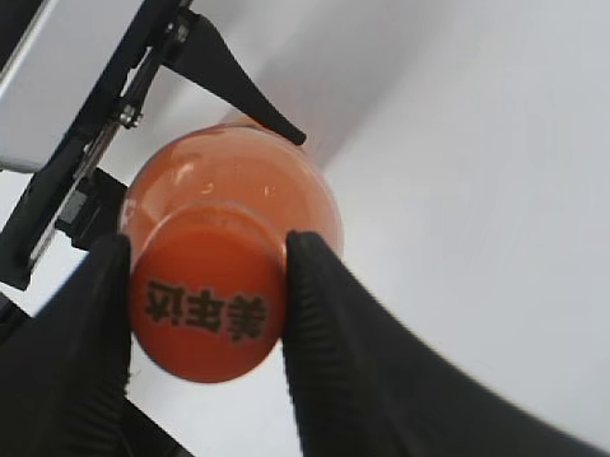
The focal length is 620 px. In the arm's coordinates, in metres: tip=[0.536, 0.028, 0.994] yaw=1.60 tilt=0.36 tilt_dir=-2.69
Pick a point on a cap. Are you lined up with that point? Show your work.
Cap: pixel (208, 308)
Going straight down, the gripper lands at: (211, 281)
Offset right in the image ≈ 0.001 m
Offset up in the image ≈ 0.000 m
Image right, in the arm's axes = (cos(yaw), sin(yaw)) = (cos(1.60), sin(1.60)) = (-0.029, 1.000)
Image up, in the arm's axes = (-sin(yaw), cos(yaw)) = (-1.000, -0.029)
Move = offset right · image right + offset up · image up = 0.001 · (-0.029, 1.000) + 0.000 · (-1.000, -0.029) = (0.000, 0.001) m
New position = tip + move = (0.536, 0.028) + (0.000, 0.001) = (0.536, 0.029) m
Distance to move = √(0.000² + 0.001²) = 0.001 m
Lined up (within 0.02 m)? 0.001 < 0.02, so yes
